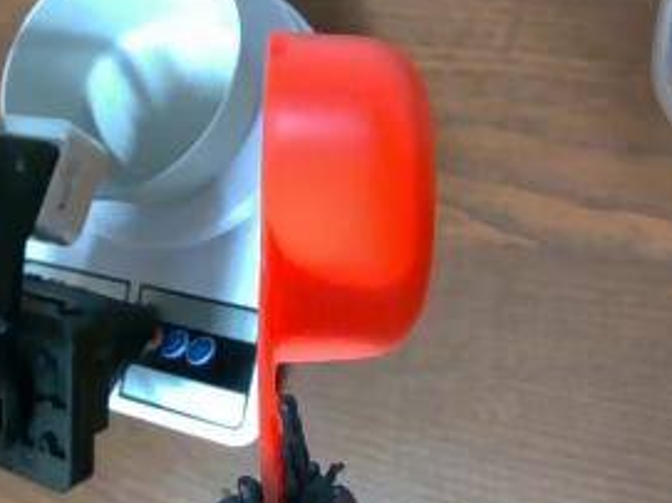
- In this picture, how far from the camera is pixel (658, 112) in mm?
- About 353 mm.
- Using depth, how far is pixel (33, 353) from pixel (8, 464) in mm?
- About 46 mm.
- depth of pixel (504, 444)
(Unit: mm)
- About 337 mm.
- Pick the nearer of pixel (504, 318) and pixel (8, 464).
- Pixel (8, 464).
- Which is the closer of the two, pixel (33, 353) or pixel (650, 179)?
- Pixel (33, 353).
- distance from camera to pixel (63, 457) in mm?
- About 276 mm.
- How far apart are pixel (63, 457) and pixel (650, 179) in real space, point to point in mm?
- About 259 mm.
